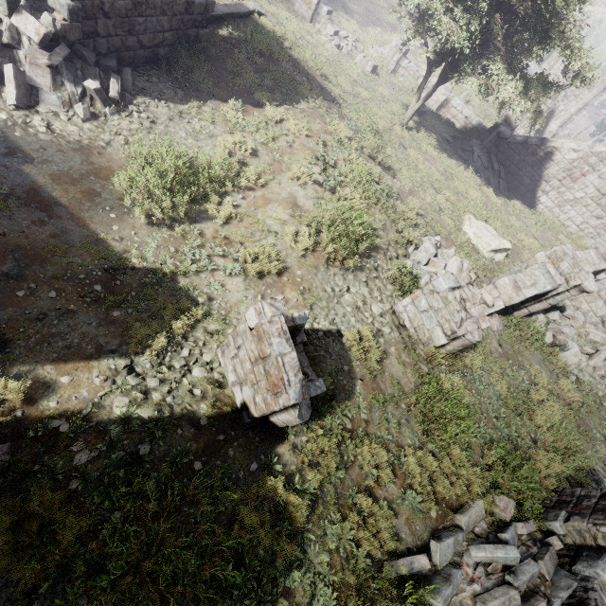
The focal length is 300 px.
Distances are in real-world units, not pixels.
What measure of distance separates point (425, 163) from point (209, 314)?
14608 mm

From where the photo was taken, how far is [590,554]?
501cm

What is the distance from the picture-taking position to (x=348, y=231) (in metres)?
7.97

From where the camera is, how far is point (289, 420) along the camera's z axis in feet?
14.3

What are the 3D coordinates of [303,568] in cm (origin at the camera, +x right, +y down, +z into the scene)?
(1, 340, 388)

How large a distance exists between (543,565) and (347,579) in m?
3.35

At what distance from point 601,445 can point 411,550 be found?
7.55m

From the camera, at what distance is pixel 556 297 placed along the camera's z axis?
966 cm

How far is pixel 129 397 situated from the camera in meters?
4.34

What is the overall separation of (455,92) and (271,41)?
75.9 feet

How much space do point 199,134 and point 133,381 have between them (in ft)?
23.9

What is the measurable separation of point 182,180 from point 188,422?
555 centimetres

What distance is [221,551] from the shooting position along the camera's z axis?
370 centimetres

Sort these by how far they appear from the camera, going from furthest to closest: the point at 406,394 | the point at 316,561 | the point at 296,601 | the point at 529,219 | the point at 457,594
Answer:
the point at 529,219, the point at 406,394, the point at 457,594, the point at 316,561, the point at 296,601

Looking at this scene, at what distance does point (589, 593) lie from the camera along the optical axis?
4.43 m

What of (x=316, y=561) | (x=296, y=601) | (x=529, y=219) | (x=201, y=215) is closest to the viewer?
(x=296, y=601)

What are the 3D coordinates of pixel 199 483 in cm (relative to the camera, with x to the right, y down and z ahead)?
(-128, 223, 375)

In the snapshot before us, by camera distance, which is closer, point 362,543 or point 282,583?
point 282,583

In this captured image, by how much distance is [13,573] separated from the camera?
9.39 ft

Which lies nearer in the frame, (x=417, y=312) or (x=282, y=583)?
(x=282, y=583)

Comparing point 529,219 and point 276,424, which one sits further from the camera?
point 529,219

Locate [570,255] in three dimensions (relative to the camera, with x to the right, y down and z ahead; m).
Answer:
(8.30, -1.48, 9.40)

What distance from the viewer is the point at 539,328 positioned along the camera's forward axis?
981 cm
